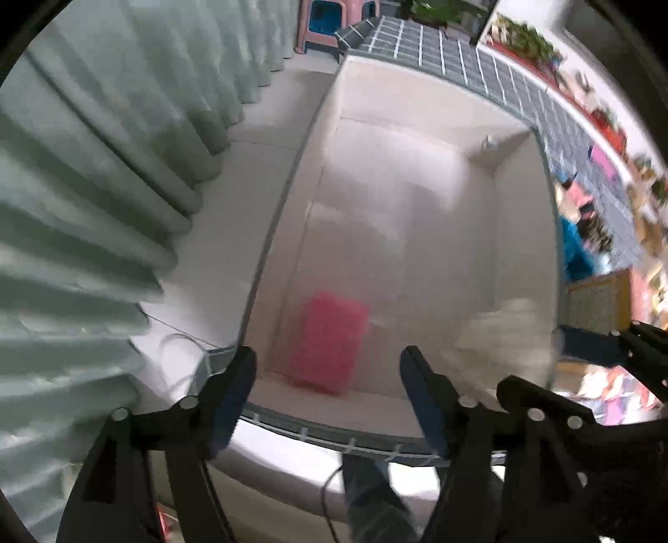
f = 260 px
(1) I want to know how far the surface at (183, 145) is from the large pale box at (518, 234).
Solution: approx 31.5 in
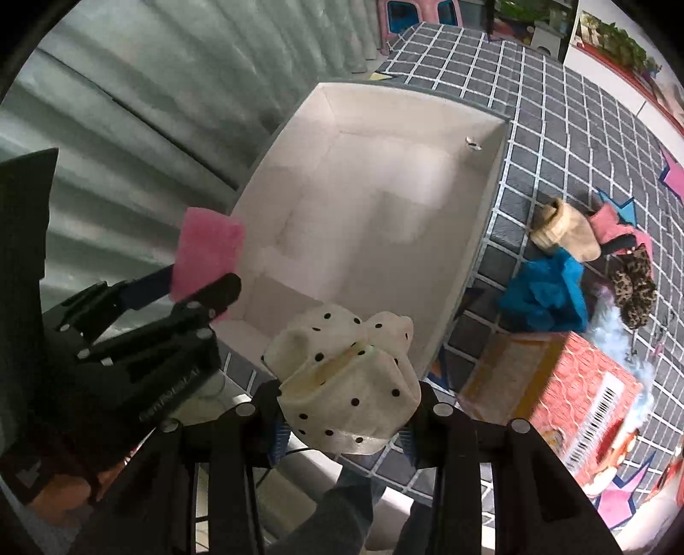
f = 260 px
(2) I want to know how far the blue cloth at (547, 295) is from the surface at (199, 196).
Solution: approx 33.4 in
